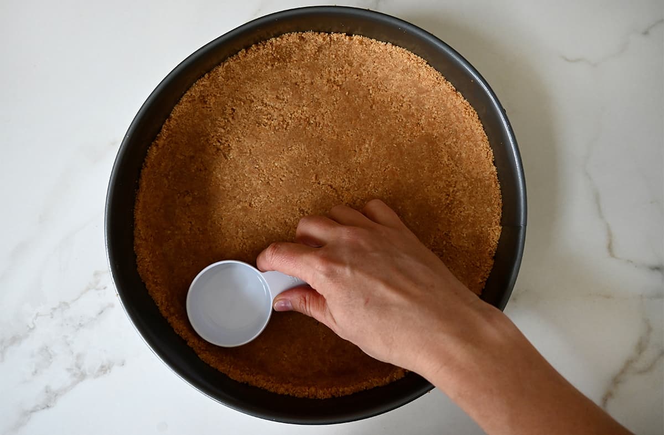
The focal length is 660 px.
1. Roughly how far is the pressed crumb base near <304, 168> from the white measuring cup near <234, 301> in the actual scene?
3.6in.
2. what is distance of the pressed crumb base near <304, 168> to the camera
16.2in.
3. Please give distance of pixel <295, 56> from the round baking pan near <161, 113>.
3.6in.
4. depth from camera for the white measuring cup near <234, 301>
15.8in.
5. Depth of pixel <295, 56> from the viewer?
16.3in.
